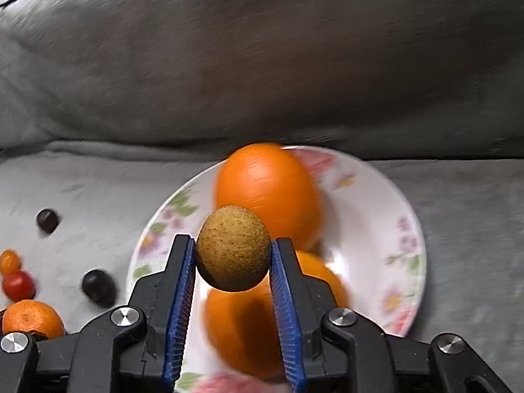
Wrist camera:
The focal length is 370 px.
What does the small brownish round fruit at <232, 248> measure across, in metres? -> ~0.024 metres.
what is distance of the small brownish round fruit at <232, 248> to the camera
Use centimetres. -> ~11.2 centimetres.
